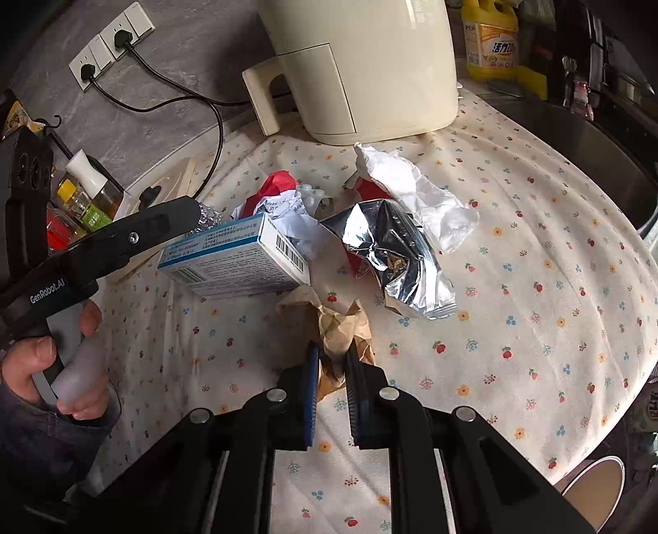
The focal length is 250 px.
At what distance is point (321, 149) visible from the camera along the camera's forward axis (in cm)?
27.2

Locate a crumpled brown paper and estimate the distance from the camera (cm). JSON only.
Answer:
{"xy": [341, 324], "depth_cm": 11.1}

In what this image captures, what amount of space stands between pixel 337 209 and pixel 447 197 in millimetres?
98

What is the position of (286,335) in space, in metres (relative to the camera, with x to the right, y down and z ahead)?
(-0.029, 0.037, 0.171)

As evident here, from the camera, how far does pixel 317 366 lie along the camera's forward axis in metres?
0.096

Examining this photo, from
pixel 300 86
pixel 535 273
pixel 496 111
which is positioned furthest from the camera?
pixel 496 111

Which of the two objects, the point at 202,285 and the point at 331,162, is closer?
the point at 202,285

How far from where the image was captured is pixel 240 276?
0.172 m

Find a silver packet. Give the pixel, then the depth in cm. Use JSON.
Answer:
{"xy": [395, 254], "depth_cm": 13.3}

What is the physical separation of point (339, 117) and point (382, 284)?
0.204m

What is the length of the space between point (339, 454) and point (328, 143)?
30.6 centimetres

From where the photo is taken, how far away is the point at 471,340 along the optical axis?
0.136 m

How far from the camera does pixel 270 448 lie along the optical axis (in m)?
0.055

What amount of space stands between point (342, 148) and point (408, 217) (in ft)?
0.566

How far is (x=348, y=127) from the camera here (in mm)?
237

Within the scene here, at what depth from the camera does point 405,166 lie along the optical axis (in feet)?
0.565

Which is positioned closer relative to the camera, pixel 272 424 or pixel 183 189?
pixel 272 424

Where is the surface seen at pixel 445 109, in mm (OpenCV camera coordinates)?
(136, -201, 221)

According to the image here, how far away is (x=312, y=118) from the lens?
24.7 centimetres
